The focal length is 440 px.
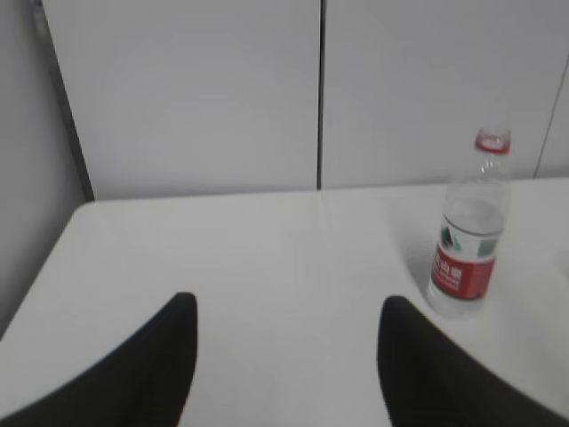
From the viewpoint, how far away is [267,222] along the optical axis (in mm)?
667

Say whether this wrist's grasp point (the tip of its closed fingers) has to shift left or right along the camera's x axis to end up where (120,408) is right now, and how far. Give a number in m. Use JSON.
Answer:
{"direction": "left", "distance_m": 0.028}

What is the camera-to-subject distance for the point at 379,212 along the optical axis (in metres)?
0.69

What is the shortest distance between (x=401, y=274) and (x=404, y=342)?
481mm

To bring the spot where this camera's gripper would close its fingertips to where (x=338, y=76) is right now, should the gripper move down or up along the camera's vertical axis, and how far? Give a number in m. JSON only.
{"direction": "up", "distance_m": 0.212}

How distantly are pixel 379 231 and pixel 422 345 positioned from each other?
0.56 metres

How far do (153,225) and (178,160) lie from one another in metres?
0.12

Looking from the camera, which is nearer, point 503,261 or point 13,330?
point 13,330

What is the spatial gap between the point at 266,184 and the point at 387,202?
7.94 inches

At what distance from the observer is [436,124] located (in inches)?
27.74

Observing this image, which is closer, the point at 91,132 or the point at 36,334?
the point at 36,334

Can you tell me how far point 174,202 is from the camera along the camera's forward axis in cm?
72.4

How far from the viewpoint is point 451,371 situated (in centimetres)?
8.2

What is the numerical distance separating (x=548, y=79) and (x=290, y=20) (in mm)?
412

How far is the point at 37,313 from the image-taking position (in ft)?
1.68

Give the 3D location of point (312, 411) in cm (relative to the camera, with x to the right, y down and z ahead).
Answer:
(2.6, 19.3, 39.9)

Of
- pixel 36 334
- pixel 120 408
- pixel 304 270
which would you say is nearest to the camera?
pixel 120 408

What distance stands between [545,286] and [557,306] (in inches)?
1.29

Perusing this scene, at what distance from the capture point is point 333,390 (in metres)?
0.42

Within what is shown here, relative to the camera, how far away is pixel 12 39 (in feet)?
1.91

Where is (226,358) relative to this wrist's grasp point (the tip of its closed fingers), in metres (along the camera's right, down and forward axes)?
(-0.062, 0.132, 0.331)

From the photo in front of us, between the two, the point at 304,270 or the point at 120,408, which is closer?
the point at 120,408

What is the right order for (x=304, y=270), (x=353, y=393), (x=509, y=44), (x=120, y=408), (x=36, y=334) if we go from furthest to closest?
(x=509, y=44) → (x=304, y=270) → (x=36, y=334) → (x=353, y=393) → (x=120, y=408)

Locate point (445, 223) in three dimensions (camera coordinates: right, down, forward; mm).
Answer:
(169, 27, 458)

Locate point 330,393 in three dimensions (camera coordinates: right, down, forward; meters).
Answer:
(0.043, 0.184, 0.415)

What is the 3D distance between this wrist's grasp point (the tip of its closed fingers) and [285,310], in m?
0.40

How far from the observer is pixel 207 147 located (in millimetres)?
699
